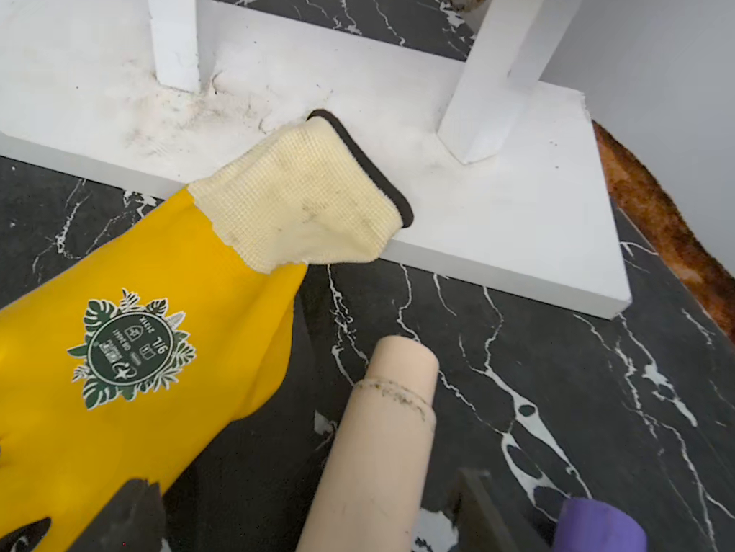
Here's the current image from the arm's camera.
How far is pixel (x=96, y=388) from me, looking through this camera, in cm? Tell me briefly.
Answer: Measured from the camera, pixel (x=96, y=388) is 15.3 cm away.
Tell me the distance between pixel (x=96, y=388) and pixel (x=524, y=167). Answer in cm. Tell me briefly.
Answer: Pixel (x=524, y=167) lies at a distance from pixel (x=96, y=388) of about 22.7 cm.
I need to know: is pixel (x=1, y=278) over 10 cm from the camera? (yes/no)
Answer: yes
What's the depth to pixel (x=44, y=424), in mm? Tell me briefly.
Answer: Pixel (x=44, y=424) appears at a camera distance of 144 mm.
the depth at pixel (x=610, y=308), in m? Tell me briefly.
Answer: Pixel (x=610, y=308) is at a depth of 0.242 m.
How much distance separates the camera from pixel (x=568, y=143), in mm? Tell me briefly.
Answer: From where the picture was taken, pixel (x=568, y=143) is about 288 mm away.
